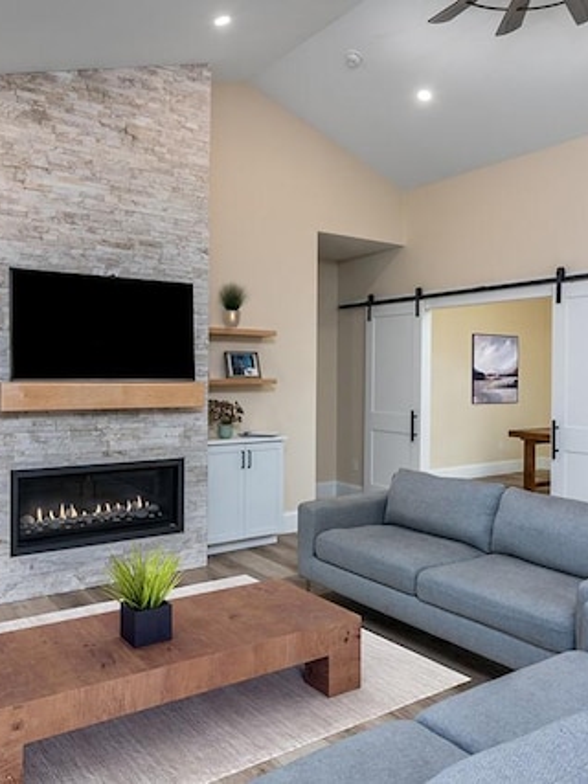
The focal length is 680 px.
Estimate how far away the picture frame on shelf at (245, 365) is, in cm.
586.3
